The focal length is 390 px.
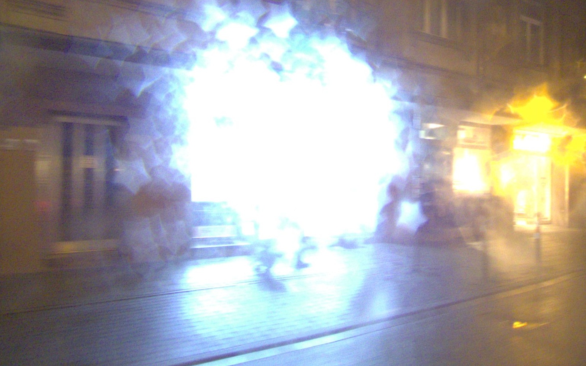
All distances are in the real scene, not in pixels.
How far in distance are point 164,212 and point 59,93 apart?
2.39 m

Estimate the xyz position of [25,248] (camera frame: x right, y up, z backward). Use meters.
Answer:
(-3.97, -0.94, -6.17)

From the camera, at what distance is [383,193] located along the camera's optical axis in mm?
9160

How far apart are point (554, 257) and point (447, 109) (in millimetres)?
3891

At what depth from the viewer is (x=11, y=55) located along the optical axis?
19.2 ft

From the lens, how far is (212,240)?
8.10 metres

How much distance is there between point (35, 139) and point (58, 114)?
68cm

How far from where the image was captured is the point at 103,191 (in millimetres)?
7022

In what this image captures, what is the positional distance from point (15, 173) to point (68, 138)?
3.17 feet

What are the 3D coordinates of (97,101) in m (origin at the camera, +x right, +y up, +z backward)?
(-3.13, 1.27, -6.58)

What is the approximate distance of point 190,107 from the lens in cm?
721

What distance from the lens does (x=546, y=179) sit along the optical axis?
13031 mm

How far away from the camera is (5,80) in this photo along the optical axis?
601 centimetres

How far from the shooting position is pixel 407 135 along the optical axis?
945 cm

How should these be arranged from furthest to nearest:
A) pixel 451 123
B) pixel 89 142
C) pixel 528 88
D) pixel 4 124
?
pixel 528 88 > pixel 451 123 > pixel 89 142 > pixel 4 124

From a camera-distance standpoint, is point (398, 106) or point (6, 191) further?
point (398, 106)

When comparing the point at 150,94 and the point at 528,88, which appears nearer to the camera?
the point at 150,94

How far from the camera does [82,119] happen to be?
6811 millimetres

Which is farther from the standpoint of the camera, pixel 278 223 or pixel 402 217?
pixel 402 217

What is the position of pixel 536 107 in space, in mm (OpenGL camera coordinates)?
(7786, 2302, -12044)

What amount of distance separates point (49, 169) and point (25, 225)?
956 mm

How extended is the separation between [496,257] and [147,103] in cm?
673

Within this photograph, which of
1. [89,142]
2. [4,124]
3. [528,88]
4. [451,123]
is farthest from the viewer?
[528,88]
